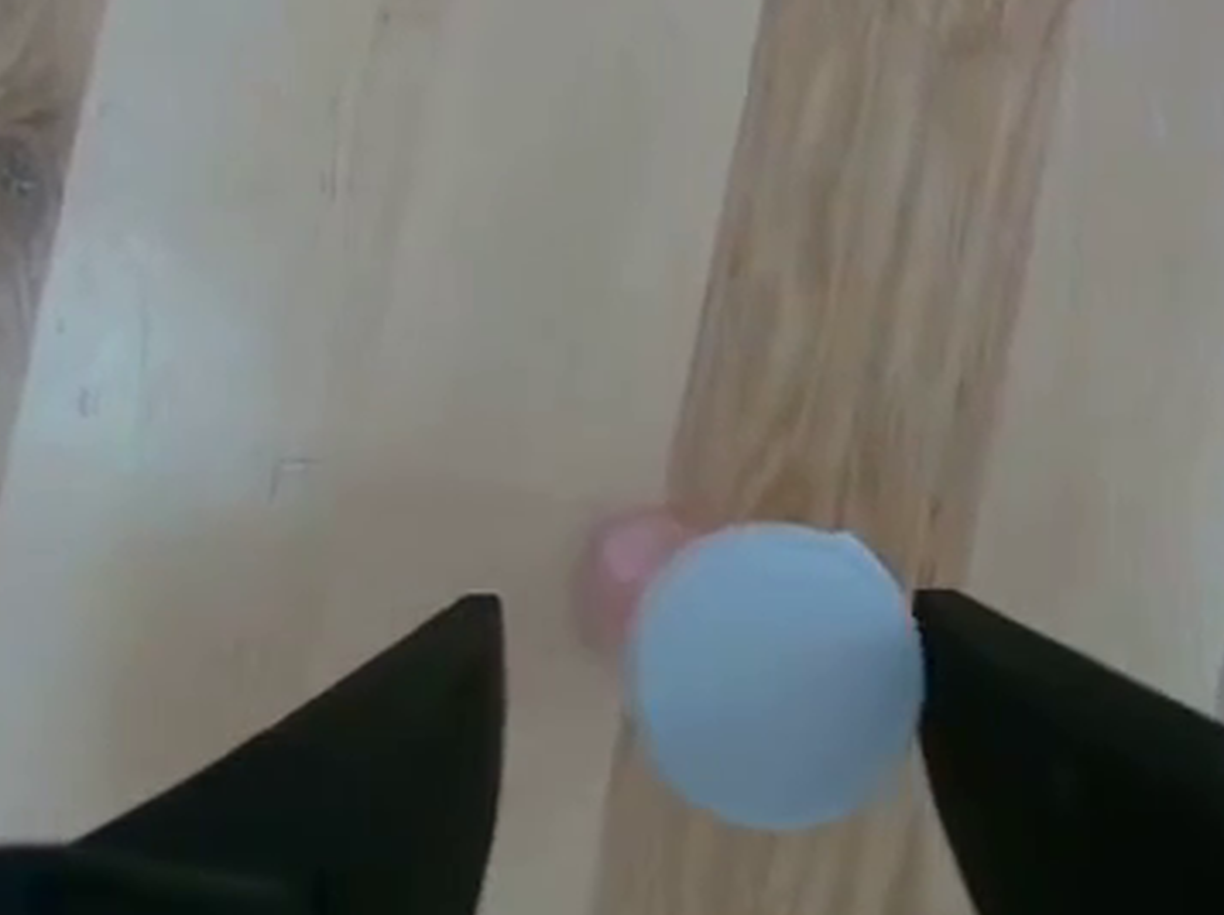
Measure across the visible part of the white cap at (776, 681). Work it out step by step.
True size ≈ 3.0 cm
Edge pixels: (776, 522), (776, 831)
Size in the image = 831 - 522 = 309 px
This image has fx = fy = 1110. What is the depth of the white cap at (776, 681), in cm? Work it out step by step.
Distance = focal length · true size / size in the image = 1110 · 3.0 / 309 = 10.8 cm
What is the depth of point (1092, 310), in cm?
17.4
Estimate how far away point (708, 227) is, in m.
0.165
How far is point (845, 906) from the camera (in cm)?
16.7
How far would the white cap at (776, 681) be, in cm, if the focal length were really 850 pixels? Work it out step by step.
Distance = focal length · true size / size in the image = 850 · 3.0 / 309 = 8.3 cm
